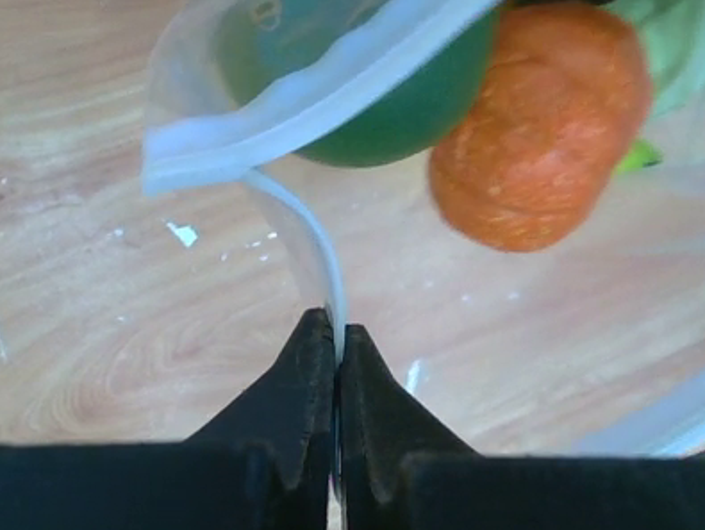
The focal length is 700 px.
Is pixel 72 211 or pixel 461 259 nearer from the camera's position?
pixel 72 211

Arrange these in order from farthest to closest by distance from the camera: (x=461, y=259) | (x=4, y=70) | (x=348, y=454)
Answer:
(x=461, y=259), (x=4, y=70), (x=348, y=454)

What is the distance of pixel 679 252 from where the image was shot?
0.37 m

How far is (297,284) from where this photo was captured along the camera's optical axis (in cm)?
32.7

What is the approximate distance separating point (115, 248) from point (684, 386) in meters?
0.31

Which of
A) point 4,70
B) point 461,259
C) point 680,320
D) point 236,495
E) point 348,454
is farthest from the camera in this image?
point 680,320

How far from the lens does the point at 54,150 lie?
291 mm

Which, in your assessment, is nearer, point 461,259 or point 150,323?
point 150,323

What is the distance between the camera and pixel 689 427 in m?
0.40

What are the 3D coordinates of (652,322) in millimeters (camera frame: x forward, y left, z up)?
(379, -162, -31)

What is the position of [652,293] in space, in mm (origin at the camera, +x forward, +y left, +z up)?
(375, -160, -15)

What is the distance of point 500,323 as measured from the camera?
35.9cm

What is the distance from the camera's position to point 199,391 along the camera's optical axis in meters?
0.33

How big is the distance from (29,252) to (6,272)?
1.3 centimetres

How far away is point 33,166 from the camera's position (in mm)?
290

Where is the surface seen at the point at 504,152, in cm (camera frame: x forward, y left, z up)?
(22.1, -4.8, 3.6)

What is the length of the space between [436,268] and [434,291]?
0.01m

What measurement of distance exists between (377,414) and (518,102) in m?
0.15

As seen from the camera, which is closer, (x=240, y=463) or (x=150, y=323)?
(x=240, y=463)

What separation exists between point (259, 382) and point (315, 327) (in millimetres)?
32

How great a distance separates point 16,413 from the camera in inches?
12.45

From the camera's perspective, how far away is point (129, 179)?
30.0 centimetres

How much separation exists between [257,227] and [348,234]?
0.04 meters
